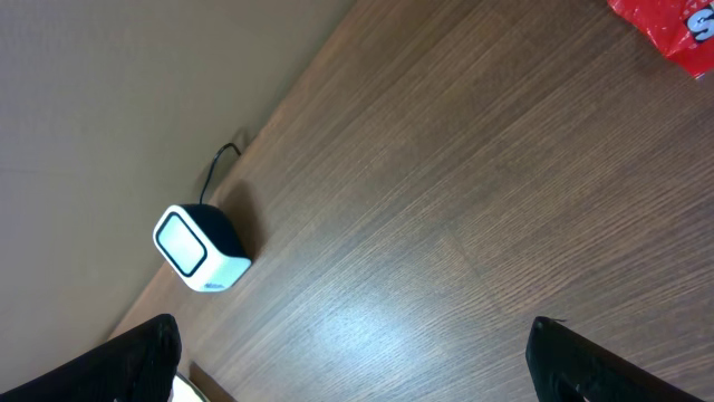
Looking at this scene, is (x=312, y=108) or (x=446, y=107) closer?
(x=446, y=107)

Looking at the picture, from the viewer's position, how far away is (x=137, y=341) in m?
0.077

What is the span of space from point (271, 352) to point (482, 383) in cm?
28.9

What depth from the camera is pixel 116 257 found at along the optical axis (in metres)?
0.610

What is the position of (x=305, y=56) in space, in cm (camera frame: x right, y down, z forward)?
(-6.4, -19.1, 48.0)

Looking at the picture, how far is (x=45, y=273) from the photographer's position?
551 millimetres

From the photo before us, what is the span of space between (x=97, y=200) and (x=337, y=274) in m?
0.349

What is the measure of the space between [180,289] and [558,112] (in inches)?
24.88

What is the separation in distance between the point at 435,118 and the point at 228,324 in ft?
1.427

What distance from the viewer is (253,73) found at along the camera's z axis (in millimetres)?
462

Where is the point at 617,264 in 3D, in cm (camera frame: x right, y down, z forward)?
(20.9, 5.1, 28.4)

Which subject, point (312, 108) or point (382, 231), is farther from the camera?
point (312, 108)

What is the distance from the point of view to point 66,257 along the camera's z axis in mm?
548

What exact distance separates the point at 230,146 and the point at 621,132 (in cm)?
47.4

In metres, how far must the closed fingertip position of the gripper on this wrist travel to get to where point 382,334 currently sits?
0.331

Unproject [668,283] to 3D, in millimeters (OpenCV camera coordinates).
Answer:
(235, 62, 266)

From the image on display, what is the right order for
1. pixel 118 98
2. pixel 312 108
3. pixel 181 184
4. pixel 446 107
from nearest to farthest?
pixel 446 107 → pixel 118 98 → pixel 312 108 → pixel 181 184

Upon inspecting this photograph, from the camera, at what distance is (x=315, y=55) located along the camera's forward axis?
19.23 inches

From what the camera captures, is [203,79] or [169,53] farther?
[203,79]

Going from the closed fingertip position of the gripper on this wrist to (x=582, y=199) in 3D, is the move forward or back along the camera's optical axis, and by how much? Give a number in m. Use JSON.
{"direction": "forward", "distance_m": 0.205}

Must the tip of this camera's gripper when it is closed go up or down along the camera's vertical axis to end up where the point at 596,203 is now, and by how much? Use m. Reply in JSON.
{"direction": "up", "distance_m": 0.032}

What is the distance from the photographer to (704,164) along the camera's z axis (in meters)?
0.258

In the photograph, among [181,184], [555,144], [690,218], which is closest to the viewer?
[690,218]

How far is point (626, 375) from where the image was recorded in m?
0.063

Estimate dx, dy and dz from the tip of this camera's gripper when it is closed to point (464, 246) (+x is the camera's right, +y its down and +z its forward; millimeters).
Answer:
(109, 10, 260)

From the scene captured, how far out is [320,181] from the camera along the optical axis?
18.24 inches
